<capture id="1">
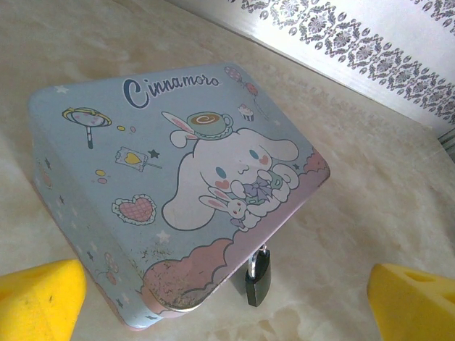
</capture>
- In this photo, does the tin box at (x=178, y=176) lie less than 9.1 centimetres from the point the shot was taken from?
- No.
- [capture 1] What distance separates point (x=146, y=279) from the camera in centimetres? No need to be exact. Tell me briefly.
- Measured from the camera, point (x=146, y=279) is 11 centimetres away.
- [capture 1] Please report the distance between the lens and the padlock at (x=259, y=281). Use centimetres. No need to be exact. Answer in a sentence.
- By my estimate, the padlock at (x=259, y=281) is 19 centimetres from the camera.
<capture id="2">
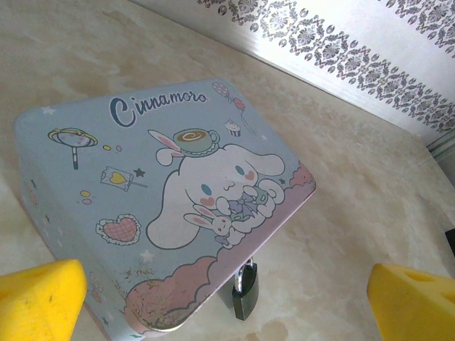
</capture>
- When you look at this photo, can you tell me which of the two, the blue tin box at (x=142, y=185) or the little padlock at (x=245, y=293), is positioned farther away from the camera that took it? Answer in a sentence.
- Of the blue tin box at (x=142, y=185) and the little padlock at (x=245, y=293), the more remote from the camera is the little padlock.
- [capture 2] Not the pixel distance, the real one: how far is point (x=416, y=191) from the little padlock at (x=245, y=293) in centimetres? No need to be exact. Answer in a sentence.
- Going straight from point (x=416, y=191) to the little padlock at (x=245, y=293) covers 47 centimetres.
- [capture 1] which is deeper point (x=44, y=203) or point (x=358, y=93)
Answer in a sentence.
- Comparing how far point (x=44, y=203) and point (x=358, y=93) are from the camera, the farther is point (x=358, y=93).
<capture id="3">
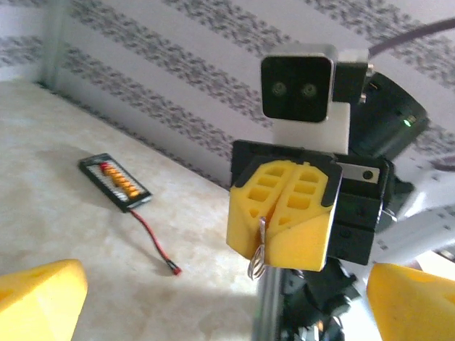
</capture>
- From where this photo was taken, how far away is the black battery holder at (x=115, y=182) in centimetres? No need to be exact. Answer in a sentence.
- In camera coordinates, the black battery holder at (x=115, y=182) has a depth of 54 centimetres.
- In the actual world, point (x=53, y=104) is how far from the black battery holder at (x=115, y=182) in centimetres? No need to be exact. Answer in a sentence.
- The Euclidean distance from point (x=53, y=104) to the black battery holder at (x=115, y=182) measures 30 centimetres.
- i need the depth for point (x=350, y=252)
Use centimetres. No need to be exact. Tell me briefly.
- From the lens, point (x=350, y=252) is about 18 centimetres away.
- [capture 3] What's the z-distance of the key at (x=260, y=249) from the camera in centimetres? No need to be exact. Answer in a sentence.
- The camera's distance to the key at (x=260, y=249) comes out to 13 centimetres.
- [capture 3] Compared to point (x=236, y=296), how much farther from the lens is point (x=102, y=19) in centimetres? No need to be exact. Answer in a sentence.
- Taking point (x=236, y=296) as the reference, point (x=102, y=19) is farther away by 18 centimetres.
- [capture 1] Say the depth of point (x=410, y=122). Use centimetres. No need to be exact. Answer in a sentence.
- Seen from the camera, point (x=410, y=122) lies at a depth of 66 centimetres.
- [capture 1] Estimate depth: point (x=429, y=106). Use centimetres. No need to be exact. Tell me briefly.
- Point (x=429, y=106) appears at a camera distance of 65 centimetres.
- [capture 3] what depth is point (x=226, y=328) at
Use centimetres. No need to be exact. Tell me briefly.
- Point (x=226, y=328) is at a depth of 44 centimetres.
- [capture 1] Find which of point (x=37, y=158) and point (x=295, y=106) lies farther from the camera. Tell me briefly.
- For point (x=37, y=158) versus point (x=295, y=106), the deeper object is point (x=295, y=106).
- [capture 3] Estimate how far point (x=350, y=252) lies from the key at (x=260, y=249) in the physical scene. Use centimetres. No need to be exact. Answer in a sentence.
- distance from the key at (x=260, y=249) to point (x=350, y=252) is roughly 9 centimetres
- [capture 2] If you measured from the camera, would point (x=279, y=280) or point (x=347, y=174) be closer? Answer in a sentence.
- In the depth comparison of point (x=279, y=280) and point (x=347, y=174), the closer one is point (x=279, y=280).
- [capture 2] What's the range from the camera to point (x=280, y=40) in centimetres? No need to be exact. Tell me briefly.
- The camera sees point (x=280, y=40) at a depth of 49 centimetres.
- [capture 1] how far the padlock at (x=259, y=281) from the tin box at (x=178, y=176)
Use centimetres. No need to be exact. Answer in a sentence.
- A straight line from the padlock at (x=259, y=281) to the tin box at (x=178, y=176) would be 10 centimetres long.
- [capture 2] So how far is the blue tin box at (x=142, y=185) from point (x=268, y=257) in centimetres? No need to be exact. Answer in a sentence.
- The distance from the blue tin box at (x=142, y=185) to point (x=268, y=257) is 16 centimetres.
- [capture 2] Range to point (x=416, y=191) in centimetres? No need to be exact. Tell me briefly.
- In camera coordinates, point (x=416, y=191) has a depth of 52 centimetres.
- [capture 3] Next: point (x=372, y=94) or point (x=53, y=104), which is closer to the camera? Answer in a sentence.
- Of point (x=372, y=94) and point (x=53, y=104), the shallower in depth is point (x=372, y=94).
